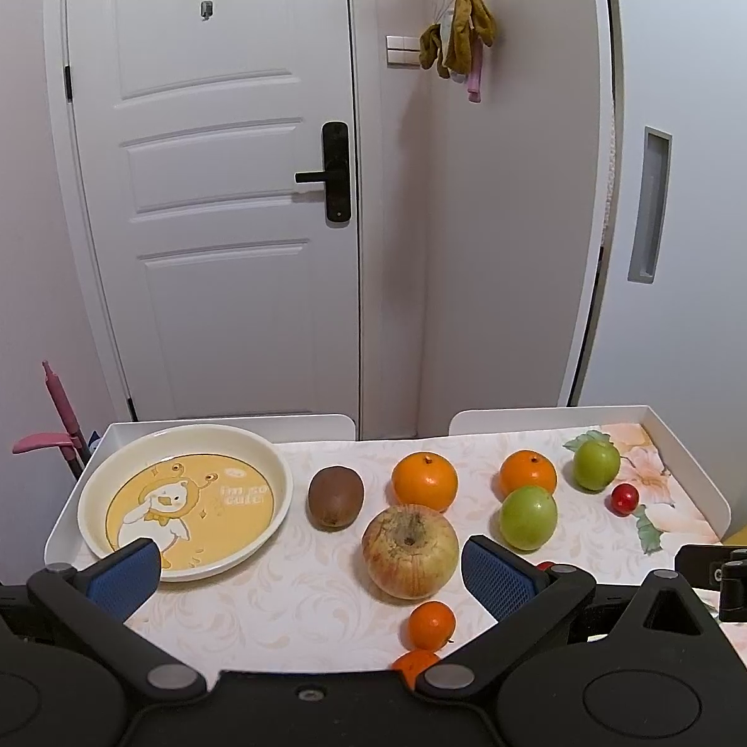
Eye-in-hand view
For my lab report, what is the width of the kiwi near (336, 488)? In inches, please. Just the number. 1.9
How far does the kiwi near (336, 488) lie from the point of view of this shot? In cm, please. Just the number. 41.7
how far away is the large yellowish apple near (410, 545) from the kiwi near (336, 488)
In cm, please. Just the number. 10.6
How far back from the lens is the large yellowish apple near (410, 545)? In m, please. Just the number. 0.329
